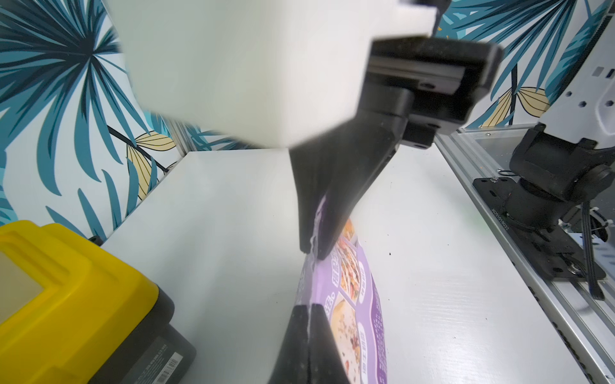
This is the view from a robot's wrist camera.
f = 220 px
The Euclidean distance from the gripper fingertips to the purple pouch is 29 mm.
